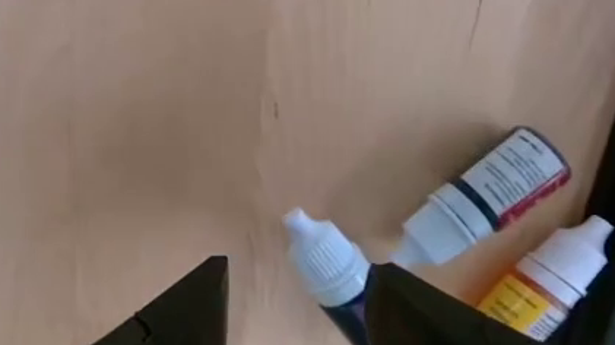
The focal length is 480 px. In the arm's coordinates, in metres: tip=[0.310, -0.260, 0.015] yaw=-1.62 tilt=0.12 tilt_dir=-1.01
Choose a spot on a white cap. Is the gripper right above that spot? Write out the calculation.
White cap: at (327, 258)
Spot straight below the gripper: (288, 243)
Offset right in the picture ≈ 0.010 m
Offset up in the picture ≈ -0.003 m
Picture right, in the arm's axes = (cos(yaw), sin(yaw)) = (cos(-1.62), sin(-1.62)) = (-0.049, -0.999)
Picture up, in the arm's axes = (-sin(yaw), cos(yaw)) = (0.999, -0.049)
Move = offset right * picture right + offset up * picture up = 0.010 * (-0.049, -0.999) + (-0.003) * (0.999, -0.049) = (-0.003, -0.010) m
Goal = tip + move = (0.310, -0.260) + (-0.003, -0.010) = (0.307, -0.270) m
Distance to move = sqrt((-0.003)^2 + (-0.010)^2) = 0.010 m
Lined up (within 0.02 m)? 0.010 < 0.02, so yes
